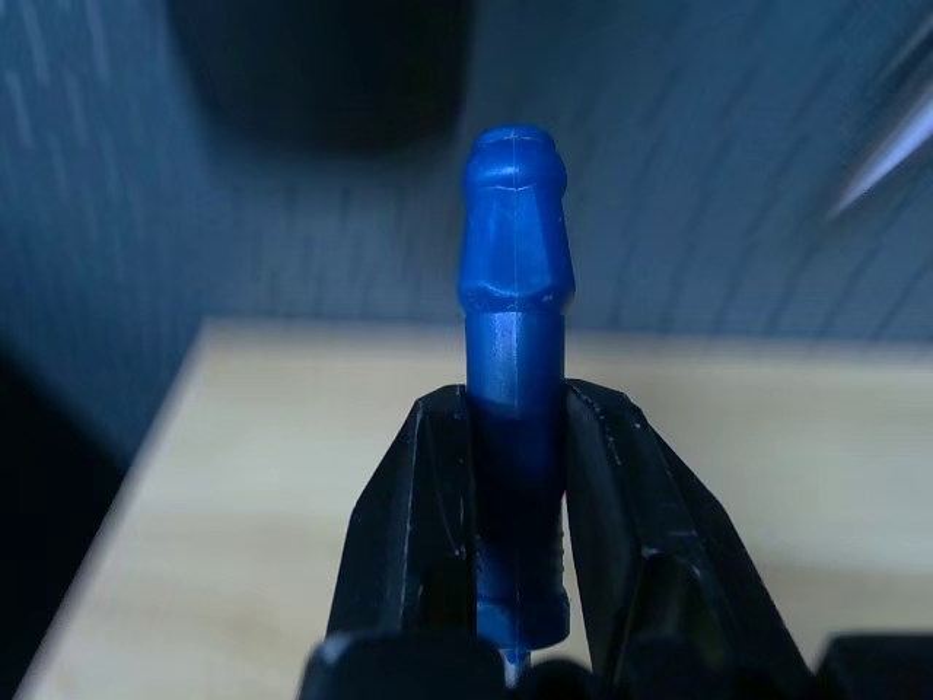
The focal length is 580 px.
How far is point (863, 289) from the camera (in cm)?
25.3
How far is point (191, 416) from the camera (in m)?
0.34
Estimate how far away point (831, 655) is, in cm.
5.2
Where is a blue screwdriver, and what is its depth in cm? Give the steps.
Position in the image: (516, 273)
Opposite edges: (470, 398), (563, 398)
Size in the image = 563 - 470 = 93 px
Actual size ≈ 1.5 cm
Depth = focal length × actual size / size in the image = 580 × 1.5 / 93 = 9.4 cm
